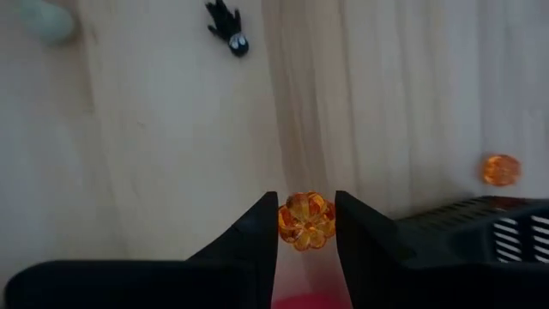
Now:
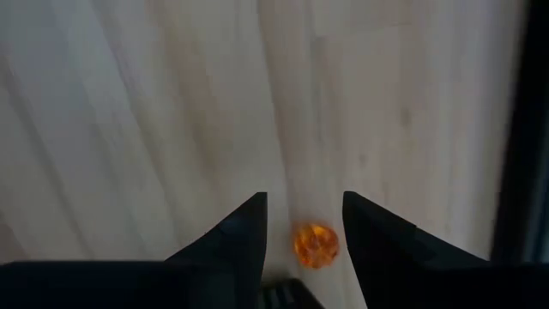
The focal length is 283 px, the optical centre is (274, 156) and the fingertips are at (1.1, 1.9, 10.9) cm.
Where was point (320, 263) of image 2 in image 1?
[507, 182]
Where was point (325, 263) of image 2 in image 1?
[511, 181]
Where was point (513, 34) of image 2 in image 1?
out of view
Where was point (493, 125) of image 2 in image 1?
out of view
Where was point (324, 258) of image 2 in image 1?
[511, 177]
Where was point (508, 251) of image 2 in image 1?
out of view
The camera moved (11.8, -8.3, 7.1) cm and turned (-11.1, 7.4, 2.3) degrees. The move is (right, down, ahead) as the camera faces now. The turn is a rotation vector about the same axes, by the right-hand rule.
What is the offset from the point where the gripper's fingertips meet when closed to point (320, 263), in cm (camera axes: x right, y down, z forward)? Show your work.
In image 1: (507, 182)
Lens distortion: small
Without the rotation = (507, 182) rotated by (11.1, -7.4, -2.3) degrees = (452, 119)
Parallax in y = 119 − 263 = -144 px
Pixels from centre = 119 − 156 = -37 px
Depth = (focal length × move down − pixels from centre × move ahead) ÷ parallax = (283 × (-8.3) − (-37) × 7.1) ÷ (-144) = (-2348.9 − (-262.7)) ÷ (-144) = -2086.2 ÷ (-144) = 14.5 cm
Right of the camera = (x − centre x) × depth ÷ focal length = (320 − 274) × 14.5 ÷ 283 = 2.4 cm
Down from the camera = (y − centre y) × depth ÷ focal length = (263 − 156) × 14.5 ÷ 283 = 5.5 cm
Offset = (right, down, depth) − fingertips = (2.4, 5.5, 14.5) − (1.1, 1.9, 10.9) = (1.3, 3.6, 3.6) cm
Would closing now pinch that exact spot? no
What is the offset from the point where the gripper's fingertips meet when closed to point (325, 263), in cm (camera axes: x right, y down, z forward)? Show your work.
In image 1: (511, 181)
Lens distortion: small
Without the rotation = (511, 181) rotated by (11.1, -7.4, -2.3) degrees = (455, 118)
Parallax in y = 118 − 263 = -145 px
Pixels from centre = 118 − 156 = -38 px
Depth = (focal length × move down − pixels from centre × move ahead) ÷ parallax = (283 × (-8.3) − (-38) × 7.1) ÷ (-145) = (-2348.9 − (-269.8)) ÷ (-145) = -2079.1 ÷ (-145) = 14.3 cm
Right of the camera = (x − centre x) × depth ÷ focal length = (325 − 274) × 14.3 ÷ 283 = 2.6 cm
Down from the camera = (y − centre y) × depth ÷ focal length = (263 − 156) × 14.3 ÷ 283 = 5.4 cm
Offset = (right, down, depth) − fingertips = (2.6, 5.4, 14.3) − (1.1, 1.9, 10.9) = (1.5, 3.5, 3.4) cm
Would closing now pinch that exact spot? no
